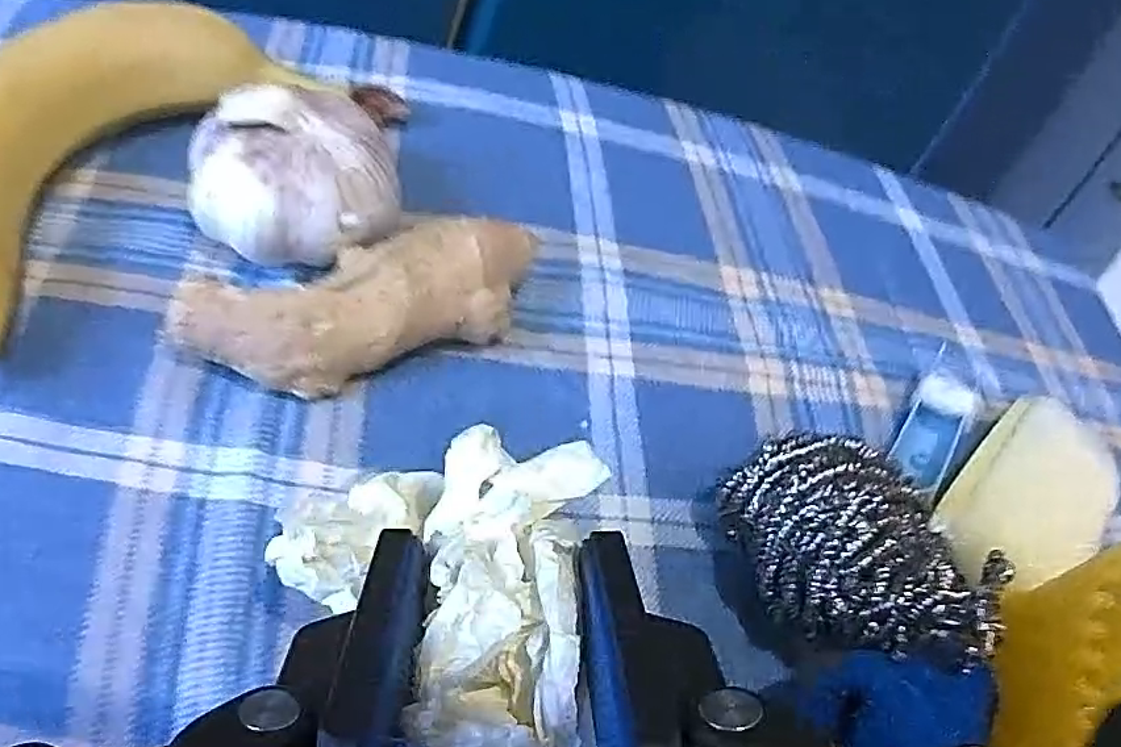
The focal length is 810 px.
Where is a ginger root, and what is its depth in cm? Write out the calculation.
Position in the image: (442, 280)
Endpoints: (342, 250), (372, 370)
Span in the image = √((372 − 342)² + (370 − 250)²) = 124 px
Actual span ≈ 2.9 cm
Distance from the camera = focal length × actual span ÷ span in the image = 810 × 2.9 ÷ 124 = 18.9 cm
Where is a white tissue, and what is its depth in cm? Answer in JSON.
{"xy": [494, 720], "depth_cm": 10.3}
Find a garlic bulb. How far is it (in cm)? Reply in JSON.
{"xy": [296, 179], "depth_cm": 18.4}
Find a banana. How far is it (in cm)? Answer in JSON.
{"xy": [91, 72], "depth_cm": 19.2}
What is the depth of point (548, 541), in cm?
12.0
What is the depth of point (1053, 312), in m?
0.31
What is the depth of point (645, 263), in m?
0.24
